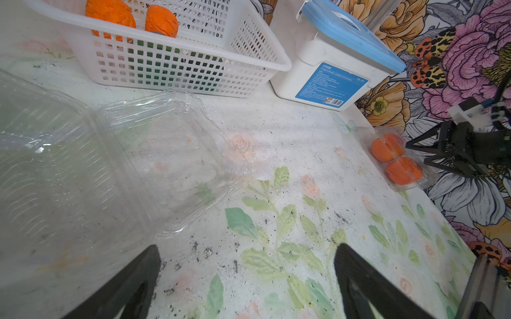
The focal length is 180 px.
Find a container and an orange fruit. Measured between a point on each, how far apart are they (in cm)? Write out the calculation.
Container: pixel (341, 60), depth ≈ 39.2 cm
Orange fruit: pixel (387, 147), depth ≈ 46.2 cm
Gap across the image ≈ 23.5 cm
Depth gap = 46.2 - 39.2 = 7.0 cm
Straight-line distance = sqrt(gap across the image^2 + depth gap^2) = sqrt(23.5^2 + 7.0^2) = 24.5 cm
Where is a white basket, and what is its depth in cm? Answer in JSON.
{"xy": [224, 55], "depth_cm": 26.0}
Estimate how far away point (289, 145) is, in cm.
37.4
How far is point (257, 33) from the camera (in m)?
0.404
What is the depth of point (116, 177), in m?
0.206
